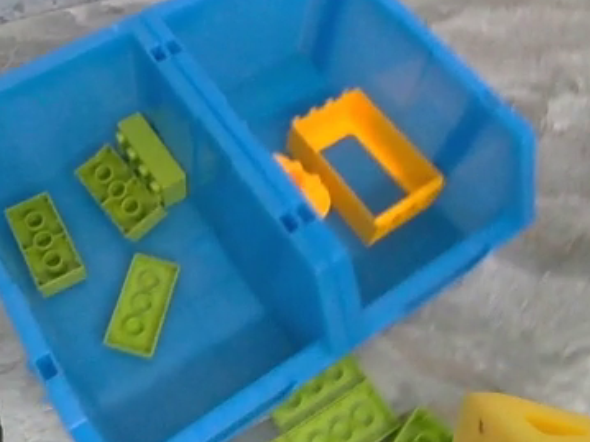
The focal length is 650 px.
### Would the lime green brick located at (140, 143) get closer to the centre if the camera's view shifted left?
Yes

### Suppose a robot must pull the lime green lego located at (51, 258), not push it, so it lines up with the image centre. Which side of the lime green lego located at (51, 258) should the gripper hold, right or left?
Right

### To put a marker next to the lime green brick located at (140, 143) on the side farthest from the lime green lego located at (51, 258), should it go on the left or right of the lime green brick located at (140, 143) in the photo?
Right

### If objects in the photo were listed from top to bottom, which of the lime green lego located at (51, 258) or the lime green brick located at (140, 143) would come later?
The lime green lego

